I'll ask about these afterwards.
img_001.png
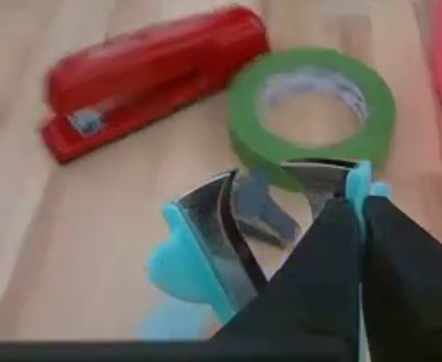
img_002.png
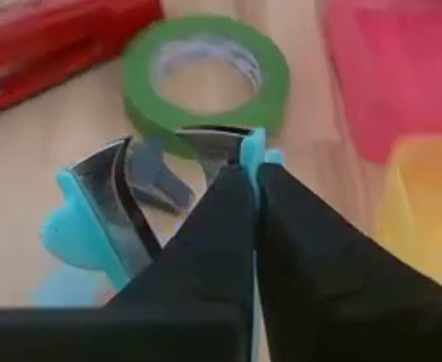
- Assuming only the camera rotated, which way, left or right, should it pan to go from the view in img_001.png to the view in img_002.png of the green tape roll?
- Right.
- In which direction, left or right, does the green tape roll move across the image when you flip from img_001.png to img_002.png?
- Left.
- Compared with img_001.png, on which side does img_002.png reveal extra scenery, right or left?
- Right.
